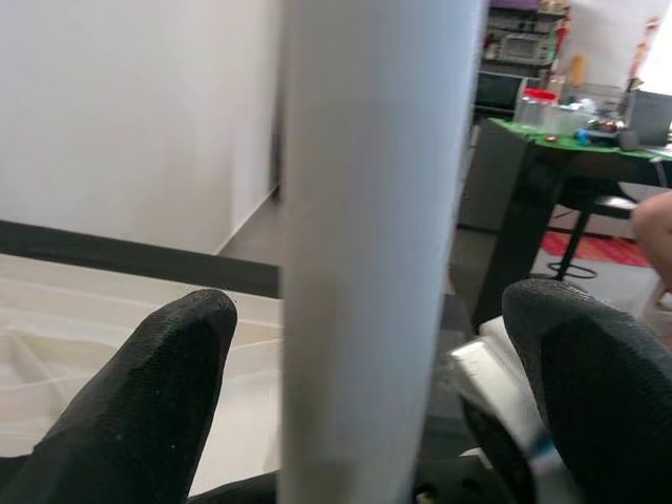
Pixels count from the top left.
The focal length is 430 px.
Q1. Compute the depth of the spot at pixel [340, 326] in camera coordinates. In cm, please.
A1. 8.2 cm

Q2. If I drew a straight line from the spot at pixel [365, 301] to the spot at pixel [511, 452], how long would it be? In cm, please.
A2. 5.6 cm

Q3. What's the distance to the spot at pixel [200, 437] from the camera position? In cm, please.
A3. 7.7 cm

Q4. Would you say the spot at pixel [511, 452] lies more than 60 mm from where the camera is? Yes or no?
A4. Yes

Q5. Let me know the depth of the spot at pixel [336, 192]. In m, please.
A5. 0.071 m

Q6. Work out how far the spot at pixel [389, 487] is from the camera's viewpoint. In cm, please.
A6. 8.7 cm

